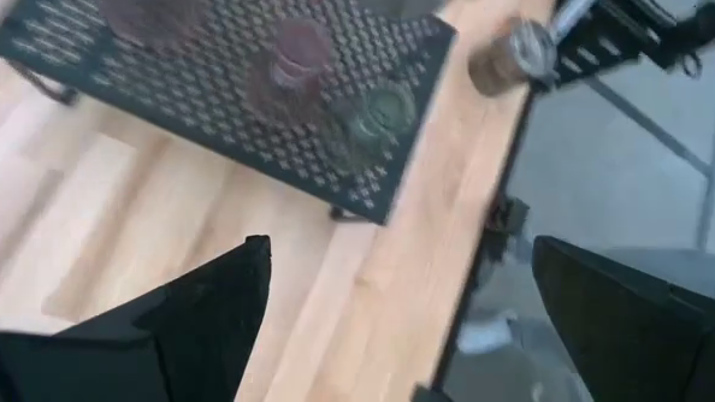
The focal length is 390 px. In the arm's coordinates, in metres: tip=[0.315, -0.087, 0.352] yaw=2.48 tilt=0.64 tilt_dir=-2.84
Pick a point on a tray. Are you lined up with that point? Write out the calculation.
Tray: pixel (200, 89)
Going straight down, the gripper lands at: (256, 254)
Gap right in the image: about -0.065 m
Gap up in the image: about 0.129 m
Image right, in the arm's axes = (cos(yaw), sin(yaw)) = (cos(2.48), sin(2.48)) = (-0.789, 0.614)
Image up, in the arm's axes = (-sin(yaw), cos(yaw)) = (-0.614, -0.789)
Move = gap right * image right + gap up * image up = -0.065 * (-0.789, 0.614) + 0.129 * (-0.614, -0.789) = (-0.028, -0.142) m
Goal = tip + move = (0.315, -0.087) + (-0.028, -0.142) = (0.287, -0.229) m
Length of the move = sqrt((-0.028)^2 + (-0.142)^2) = 0.145 m
Lined up (within 0.02 m)? 0.145 >= 0.02, so no
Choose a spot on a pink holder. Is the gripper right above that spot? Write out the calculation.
Pink holder: pixel (299, 57)
Going straight down, the gripper lands at: (256, 254)
Gap right in the image: about -0.006 m (as if seen from straight overhead; perspective puts the point's pixel right of the landing spot)
Gap up in the image: about 0.126 m
Image right, in the arm's axes = (cos(yaw), sin(yaw)) = (cos(2.48), sin(2.48)) = (-0.789, 0.614)
Image up, in the arm's axes = (-sin(yaw), cos(yaw)) = (-0.614, -0.789)
Move = gap right * image right + gap up * image up = -0.006 * (-0.789, 0.614) + 0.126 * (-0.614, -0.789) = (-0.073, -0.103) m
Goal = tip + move = (0.315, -0.087) + (-0.073, -0.103) = (0.242, -0.190) m
Length of the move = sqrt((-0.073)^2 + (-0.103)^2) = 0.126 m
Lined up (within 0.02 m)? 0.126 >= 0.02, so no
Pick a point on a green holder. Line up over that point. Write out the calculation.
Green holder: pixel (380, 111)
Going straight down, the gripper lands at: (256, 254)
Gap right in the image: about 0.050 m
Gap up in the image: about 0.096 m
Image right, in the arm's axes = (cos(yaw), sin(yaw)) = (cos(2.48), sin(2.48)) = (-0.789, 0.614)
Image up, in the arm's axes = (-sin(yaw), cos(yaw)) = (-0.614, -0.789)
Move = gap right * image right + gap up * image up = 0.050 * (-0.789, 0.614) + 0.096 * (-0.614, -0.789) = (-0.098, -0.045) m
Goal = tip + move = (0.315, -0.087) + (-0.098, -0.045) = (0.217, -0.132) m
Length of the move = sqrt((-0.098)^2 + (-0.045)^2) = 0.108 m
Lined up already (within 0.02 m)? 0.108 >= 0.02, so no
